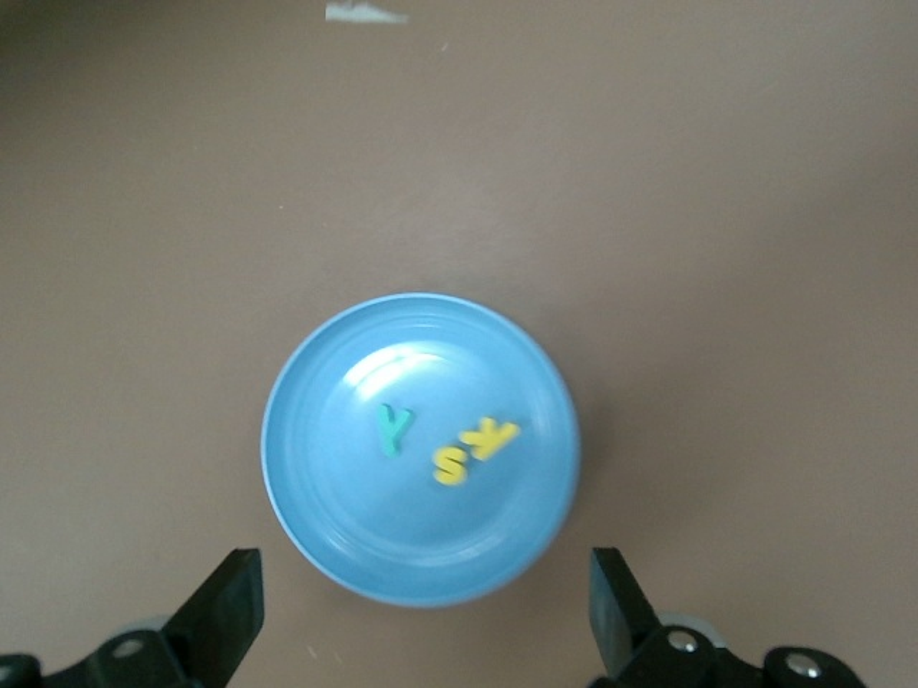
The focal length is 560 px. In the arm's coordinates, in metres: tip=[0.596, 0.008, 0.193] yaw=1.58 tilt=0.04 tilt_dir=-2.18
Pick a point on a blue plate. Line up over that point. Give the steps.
Blue plate: at (422, 443)
Going straight down, the gripper lands at: (458, 426)
Error right in the picture ≈ -0.024 m
Error up in the picture ≈ -0.011 m
Picture right, in the arm's axes = (cos(yaw), sin(yaw)) = (cos(1.58), sin(1.58)) = (-0.009, 1.000)
Picture up, in the arm's axes = (-sin(yaw), cos(yaw)) = (-1.000, -0.009)
Move = error right × picture right + error up × picture up = -0.024 × (-0.009, 1.000) + (-0.011) × (-1.000, -0.009) = (0.011, -0.024) m
New position = tip + move = (0.596, 0.008) + (0.011, -0.024) = (0.607, -0.016) m
Length of the move = √(0.011² + (-0.024)²) = 0.026 m
Lined up before the move (within 0.02 m)? 0.026 ≥ 0.02, so no
